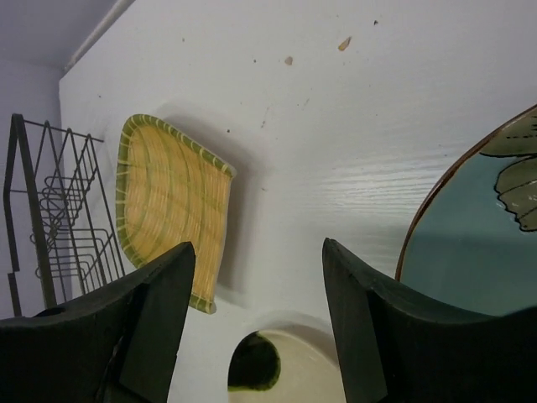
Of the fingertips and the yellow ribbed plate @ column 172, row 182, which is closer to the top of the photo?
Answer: the yellow ribbed plate @ column 172, row 182
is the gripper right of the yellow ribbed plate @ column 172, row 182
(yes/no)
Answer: yes
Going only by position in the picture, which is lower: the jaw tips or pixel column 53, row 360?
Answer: pixel column 53, row 360
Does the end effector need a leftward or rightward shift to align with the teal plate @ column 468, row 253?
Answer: right
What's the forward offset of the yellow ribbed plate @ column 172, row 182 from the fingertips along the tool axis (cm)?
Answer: approximately 16cm
